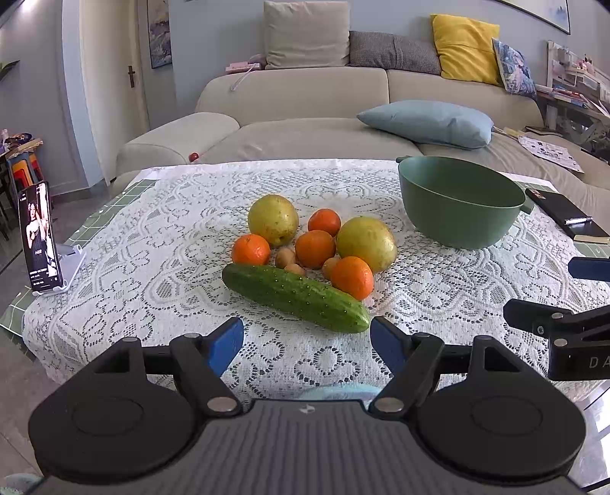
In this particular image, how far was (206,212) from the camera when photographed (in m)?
0.471

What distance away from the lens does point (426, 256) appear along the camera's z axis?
34.2 cm

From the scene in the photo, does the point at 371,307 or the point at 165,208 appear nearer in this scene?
the point at 371,307

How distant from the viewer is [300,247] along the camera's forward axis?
32.3 cm

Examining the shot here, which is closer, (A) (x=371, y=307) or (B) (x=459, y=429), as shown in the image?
(B) (x=459, y=429)

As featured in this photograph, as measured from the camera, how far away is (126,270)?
348 mm

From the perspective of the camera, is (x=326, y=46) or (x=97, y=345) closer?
(x=97, y=345)

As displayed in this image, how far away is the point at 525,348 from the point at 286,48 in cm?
154.9

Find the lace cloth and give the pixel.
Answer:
(153, 267)

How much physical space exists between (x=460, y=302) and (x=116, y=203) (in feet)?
2.300

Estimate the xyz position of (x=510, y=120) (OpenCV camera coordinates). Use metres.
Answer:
(1.131, -0.744, 1.145)

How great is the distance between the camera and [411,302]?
0.918 ft

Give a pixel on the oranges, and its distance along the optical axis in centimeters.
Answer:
(315, 249), 31.5 centimeters

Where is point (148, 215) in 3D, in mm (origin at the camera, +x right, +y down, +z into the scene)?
(-301, -74, 481)

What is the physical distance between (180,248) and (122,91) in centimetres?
285.2

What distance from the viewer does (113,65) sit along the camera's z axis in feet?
5.878

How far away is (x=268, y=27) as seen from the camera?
3.689 feet

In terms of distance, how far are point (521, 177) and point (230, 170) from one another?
0.794 meters

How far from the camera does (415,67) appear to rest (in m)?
1.155

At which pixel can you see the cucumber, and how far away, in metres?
(296,297), 0.254 metres
